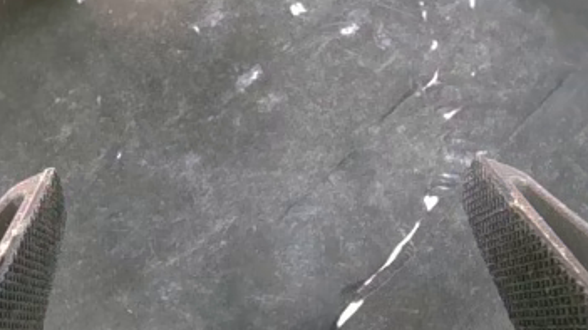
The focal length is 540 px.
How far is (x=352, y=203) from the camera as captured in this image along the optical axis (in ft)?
0.909

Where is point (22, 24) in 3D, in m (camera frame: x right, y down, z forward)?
(-0.126, -0.066, 0.240)

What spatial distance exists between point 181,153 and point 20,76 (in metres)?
0.082

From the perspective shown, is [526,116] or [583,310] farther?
[526,116]

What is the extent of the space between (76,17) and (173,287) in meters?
0.135

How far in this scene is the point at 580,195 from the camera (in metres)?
0.318

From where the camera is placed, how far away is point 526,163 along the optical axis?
1.025 ft

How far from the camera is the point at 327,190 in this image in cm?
27.4

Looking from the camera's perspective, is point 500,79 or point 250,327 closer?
point 250,327

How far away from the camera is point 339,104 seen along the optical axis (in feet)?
0.931

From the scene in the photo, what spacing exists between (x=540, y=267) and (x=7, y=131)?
0.716 feet

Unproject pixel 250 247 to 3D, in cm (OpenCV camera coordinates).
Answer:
(-2.1, 3.9, 25.7)

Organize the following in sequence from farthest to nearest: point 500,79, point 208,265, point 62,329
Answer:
point 500,79
point 208,265
point 62,329

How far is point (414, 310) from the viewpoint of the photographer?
277 millimetres

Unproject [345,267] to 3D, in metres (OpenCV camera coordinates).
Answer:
(0.025, 0.051, 0.270)

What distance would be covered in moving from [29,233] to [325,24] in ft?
0.744

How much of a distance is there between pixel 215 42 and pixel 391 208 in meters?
0.121

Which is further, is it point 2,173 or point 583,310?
point 2,173

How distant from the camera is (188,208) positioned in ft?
0.823

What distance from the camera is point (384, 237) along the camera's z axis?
0.279 m

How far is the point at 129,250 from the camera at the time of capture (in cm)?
23.9

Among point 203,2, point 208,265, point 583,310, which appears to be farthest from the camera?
point 203,2

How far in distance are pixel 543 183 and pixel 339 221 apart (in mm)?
121
